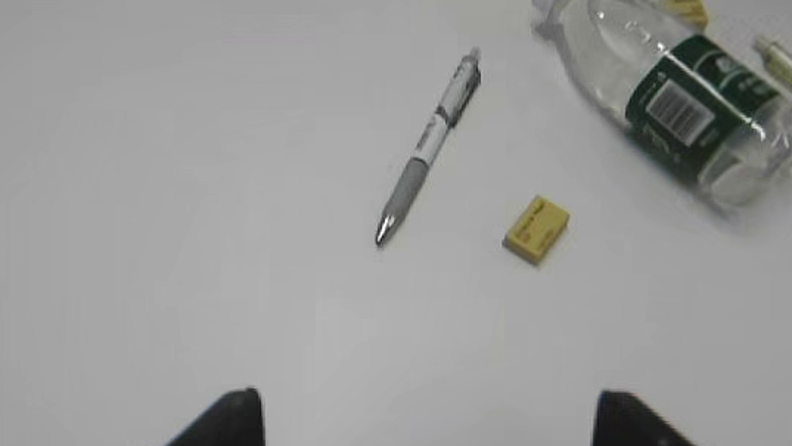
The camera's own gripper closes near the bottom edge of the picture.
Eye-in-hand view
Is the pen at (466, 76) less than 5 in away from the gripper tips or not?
no
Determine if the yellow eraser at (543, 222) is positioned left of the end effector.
no
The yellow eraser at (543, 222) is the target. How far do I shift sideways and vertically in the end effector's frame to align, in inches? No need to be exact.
right 3, down 2
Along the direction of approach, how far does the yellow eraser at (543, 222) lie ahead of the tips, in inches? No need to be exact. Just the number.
10
